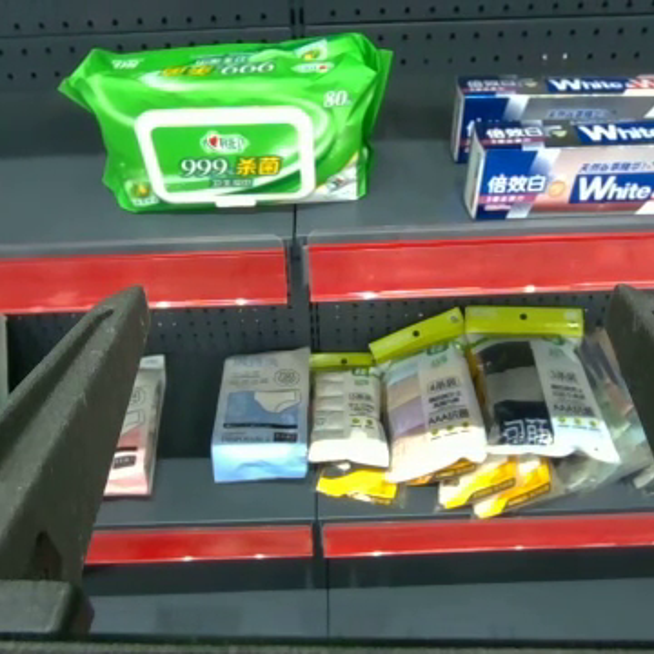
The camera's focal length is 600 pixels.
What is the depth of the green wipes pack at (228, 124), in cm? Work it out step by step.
Physical size ≈ 18.4 cm
Endpoints: (102, 132), (375, 115)
Apparent size = √((375 - 102)² + (132 - 115)²) = 274 px
Distance from the camera = focal length × physical size / apparent size = 600 × 18.4 / 274 = 40.3 cm
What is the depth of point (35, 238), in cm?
43.3
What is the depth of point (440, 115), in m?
0.56
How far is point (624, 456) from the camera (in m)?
0.70
